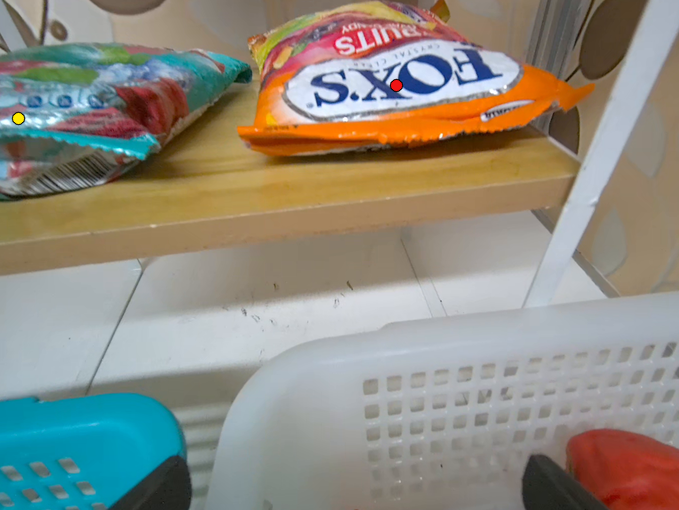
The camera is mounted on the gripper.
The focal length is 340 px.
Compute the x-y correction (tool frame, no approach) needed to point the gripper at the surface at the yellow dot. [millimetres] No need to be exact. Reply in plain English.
100 mm left and 82 mm up in the end effector's frame.
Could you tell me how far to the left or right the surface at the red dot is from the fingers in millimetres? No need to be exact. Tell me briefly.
18 mm right, approximately.
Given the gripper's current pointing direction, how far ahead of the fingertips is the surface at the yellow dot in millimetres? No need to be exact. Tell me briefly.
50 mm or so.
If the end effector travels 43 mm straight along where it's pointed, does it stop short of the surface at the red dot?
yes
